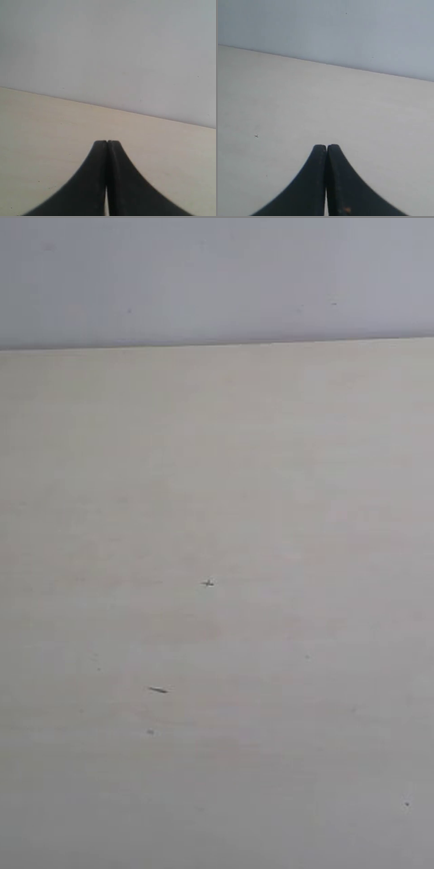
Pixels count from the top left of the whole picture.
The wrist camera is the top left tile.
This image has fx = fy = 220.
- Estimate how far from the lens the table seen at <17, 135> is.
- Approx. 48.3 cm
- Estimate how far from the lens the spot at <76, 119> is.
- Approx. 60.4 cm
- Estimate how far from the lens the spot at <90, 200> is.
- Approx. 6.7 cm
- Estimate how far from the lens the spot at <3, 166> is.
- Approx. 39.8 cm
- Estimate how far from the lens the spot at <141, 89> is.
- Approx. 70.7 cm
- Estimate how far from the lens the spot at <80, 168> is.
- Approx. 8.8 cm
